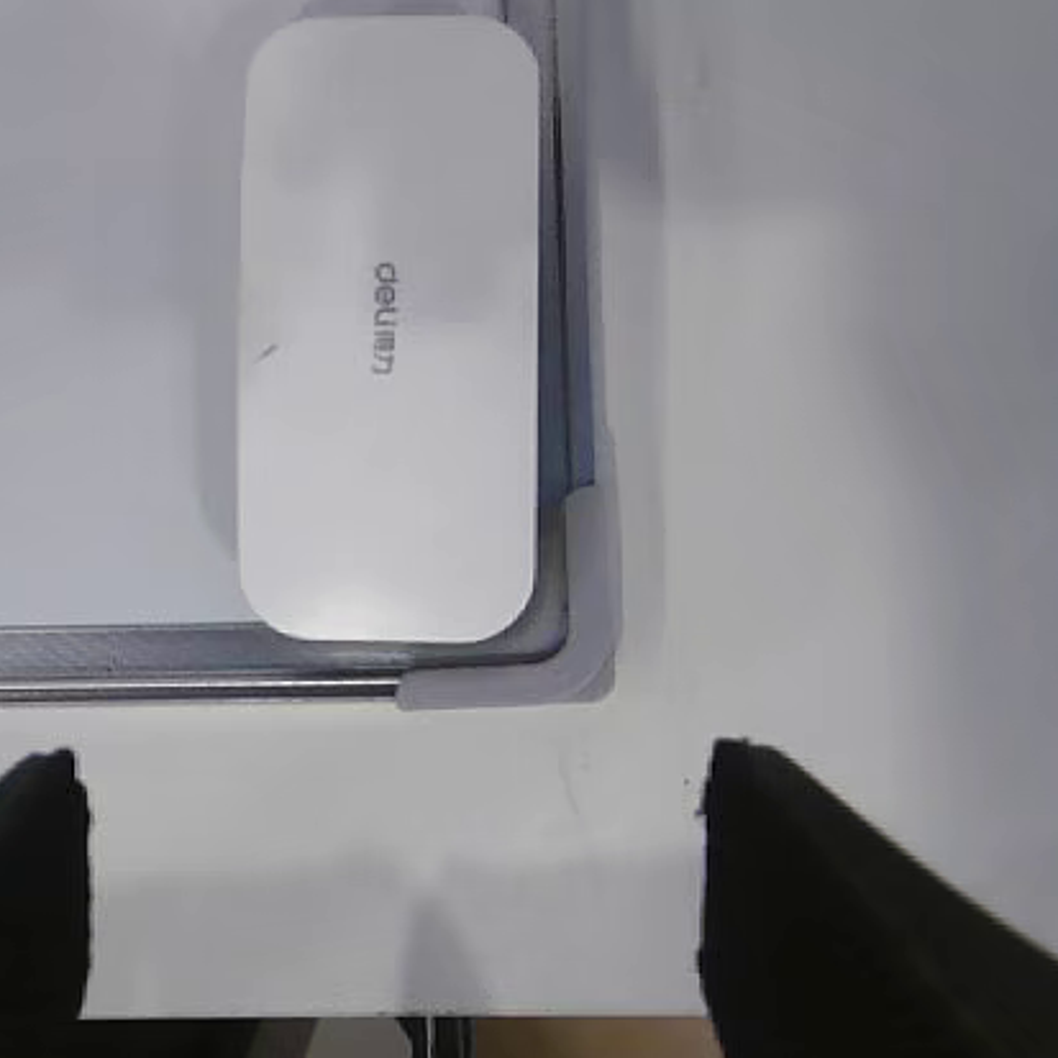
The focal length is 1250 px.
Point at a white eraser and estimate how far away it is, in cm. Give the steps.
Location: (390, 124)
Edges: (242, 329), (536, 329)
Span in pixels = 536 - 242 = 294 px
True span: about 6.1 cm
Distance from the camera = focal length * true span / span in pixels = 1250 * 6.1 / 294 = 25.9 cm
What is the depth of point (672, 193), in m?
0.29
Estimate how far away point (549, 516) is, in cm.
28.2
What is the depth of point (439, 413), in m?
0.26
